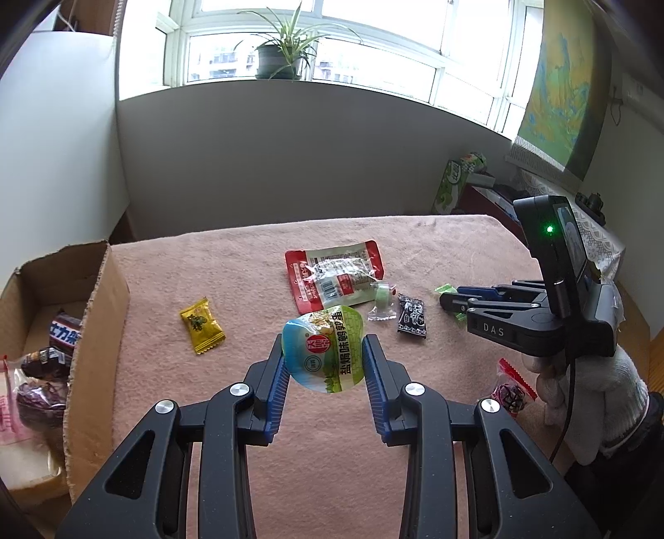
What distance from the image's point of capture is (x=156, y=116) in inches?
18.10

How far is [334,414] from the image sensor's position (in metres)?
0.158

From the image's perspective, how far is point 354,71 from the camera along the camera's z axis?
1139mm

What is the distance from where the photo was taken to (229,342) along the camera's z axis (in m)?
0.190

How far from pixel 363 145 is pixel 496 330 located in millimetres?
729

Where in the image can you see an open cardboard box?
[97,331]

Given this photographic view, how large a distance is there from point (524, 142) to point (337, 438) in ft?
4.664

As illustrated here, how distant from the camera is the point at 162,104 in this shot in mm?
445

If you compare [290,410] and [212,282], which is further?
[212,282]

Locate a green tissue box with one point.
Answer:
(450, 186)

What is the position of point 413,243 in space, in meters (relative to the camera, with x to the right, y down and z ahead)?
(0.116, -0.043, 0.330)

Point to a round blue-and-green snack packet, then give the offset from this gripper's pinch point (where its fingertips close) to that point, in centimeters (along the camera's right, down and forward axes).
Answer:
[327,331], offset (0.0, -1.0, -2.2)

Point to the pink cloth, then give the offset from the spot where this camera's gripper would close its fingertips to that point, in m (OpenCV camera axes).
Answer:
[332, 456], offset (0.003, 0.081, 0.004)

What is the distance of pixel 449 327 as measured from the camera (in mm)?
231

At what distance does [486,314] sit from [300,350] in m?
0.134

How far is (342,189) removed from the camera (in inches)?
31.89

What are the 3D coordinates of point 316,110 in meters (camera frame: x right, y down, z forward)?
(-0.029, -0.460, 0.604)

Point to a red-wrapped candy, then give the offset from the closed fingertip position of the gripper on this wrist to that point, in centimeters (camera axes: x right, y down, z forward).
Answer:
[510,387], offset (14.8, 5.6, 2.1)

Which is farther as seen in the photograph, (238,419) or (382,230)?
(382,230)

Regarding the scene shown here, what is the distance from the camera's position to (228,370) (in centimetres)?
17.3

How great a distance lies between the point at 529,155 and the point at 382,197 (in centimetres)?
91.8

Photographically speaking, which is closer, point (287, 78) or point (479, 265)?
point (479, 265)
